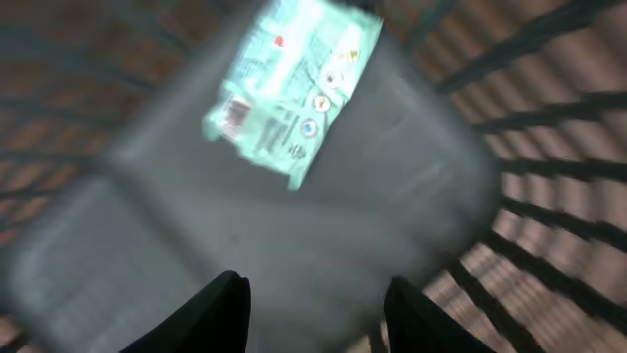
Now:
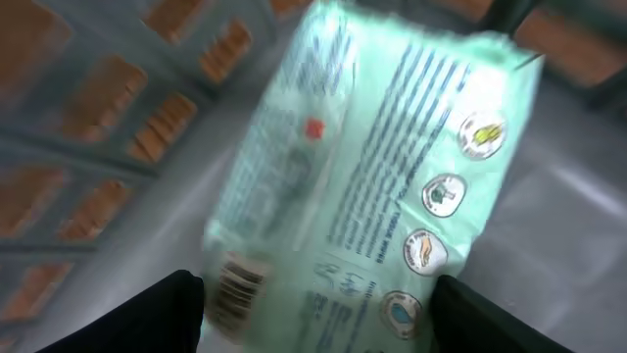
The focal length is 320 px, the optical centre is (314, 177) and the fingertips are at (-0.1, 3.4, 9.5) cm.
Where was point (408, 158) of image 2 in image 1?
[319, 60]
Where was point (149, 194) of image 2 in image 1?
[188, 66]
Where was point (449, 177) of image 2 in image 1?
[335, 71]
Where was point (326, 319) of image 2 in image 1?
[276, 129]
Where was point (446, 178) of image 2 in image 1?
[334, 72]
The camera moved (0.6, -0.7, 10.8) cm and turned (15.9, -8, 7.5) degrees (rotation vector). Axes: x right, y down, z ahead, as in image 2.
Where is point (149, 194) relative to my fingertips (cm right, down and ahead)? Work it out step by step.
Same point in image 1: (188, 66)
Lens distortion: small
With the camera's turn undone = (188, 66) rotated by (-15.9, 8, -7.5) degrees = (235, 174)
Shift in x = 235 − 149 = 86 px
Pixels from centre = 235 − 314 = -79 px
Depth = (focal length × move right − pixels from centre × move ahead) / shift = (320 × 0.6 − (-79) × 10.8) / 86 = (192 − (-853.2)) / 86 = 1045.2 / 86 = 12.2 cm
Right of the camera = (x − centre x) × depth / focal length = (149 − 314) × 12.2 / 320 = -6.3 cm
Down from the camera = (y − centre y) × depth / focal length = (194 − 177) × 12.2 / 320 = 0.6 cm
Offset = (right, down, depth) − fingertips = (-6.3, 0.6, 12.2) − (-0.1, 3.4, 9.5) = (-6.2, -2.8, 2.7) cm
Would closing now pinch that exact spot? no
